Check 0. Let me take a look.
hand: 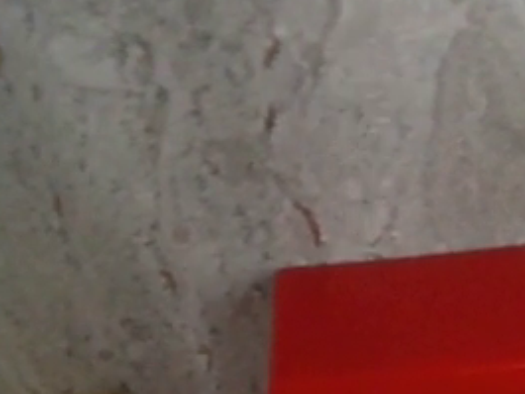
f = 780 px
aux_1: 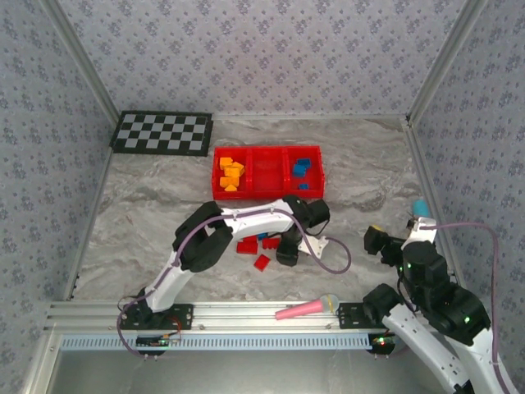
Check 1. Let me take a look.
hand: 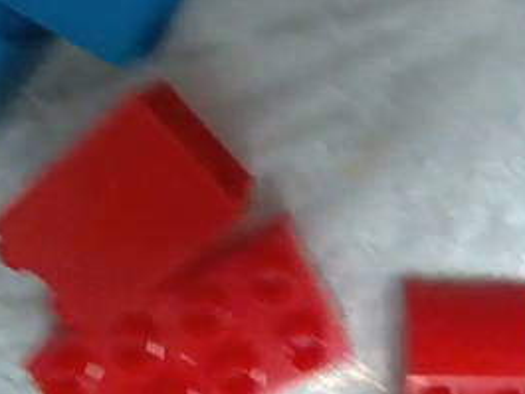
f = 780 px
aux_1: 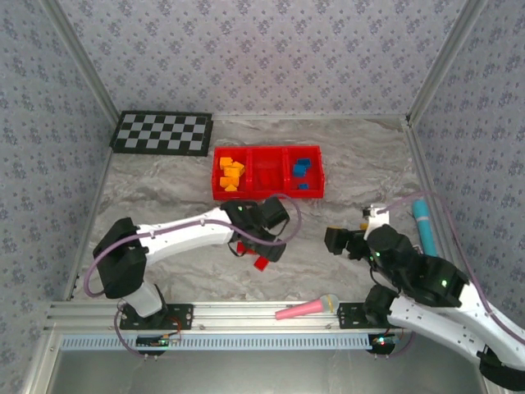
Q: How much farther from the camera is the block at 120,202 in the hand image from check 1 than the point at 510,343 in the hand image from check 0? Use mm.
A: 82 millimetres.
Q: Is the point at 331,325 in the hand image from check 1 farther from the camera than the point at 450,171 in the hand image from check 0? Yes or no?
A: Yes.
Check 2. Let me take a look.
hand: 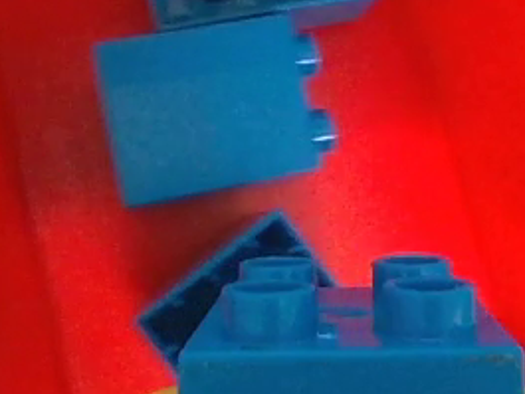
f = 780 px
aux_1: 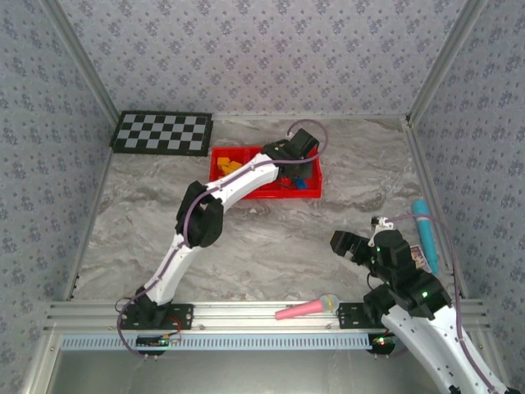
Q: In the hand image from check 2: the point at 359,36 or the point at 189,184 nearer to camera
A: The point at 189,184.
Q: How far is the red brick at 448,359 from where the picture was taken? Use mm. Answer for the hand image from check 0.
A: 68 millimetres.
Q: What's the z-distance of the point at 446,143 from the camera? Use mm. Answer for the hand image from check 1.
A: 175 millimetres.
